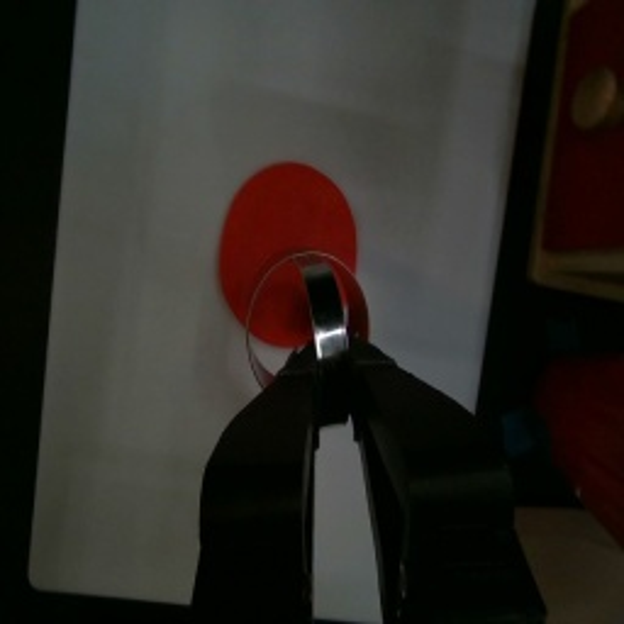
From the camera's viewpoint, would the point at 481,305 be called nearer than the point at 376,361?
No

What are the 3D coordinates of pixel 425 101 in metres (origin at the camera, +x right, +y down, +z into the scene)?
(0.083, -0.113, 0.271)

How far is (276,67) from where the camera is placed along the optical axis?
0.843ft

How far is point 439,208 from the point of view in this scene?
27.6 cm

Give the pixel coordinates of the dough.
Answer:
(283,225)

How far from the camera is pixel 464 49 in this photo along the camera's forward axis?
0.896 ft

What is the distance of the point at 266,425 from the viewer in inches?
3.41

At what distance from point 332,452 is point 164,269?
15.1 cm

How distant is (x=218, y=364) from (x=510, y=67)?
0.266 metres

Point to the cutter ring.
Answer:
[313,303]

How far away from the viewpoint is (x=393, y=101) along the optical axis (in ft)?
0.880

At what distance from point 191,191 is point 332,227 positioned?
9.7cm

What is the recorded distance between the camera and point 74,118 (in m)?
0.243

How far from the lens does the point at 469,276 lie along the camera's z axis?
280 millimetres

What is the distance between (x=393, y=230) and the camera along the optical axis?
0.895 feet

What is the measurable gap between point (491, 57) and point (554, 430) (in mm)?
204

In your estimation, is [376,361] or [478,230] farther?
[478,230]

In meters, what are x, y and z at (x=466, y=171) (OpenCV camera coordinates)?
(0.115, -0.077, 0.277)
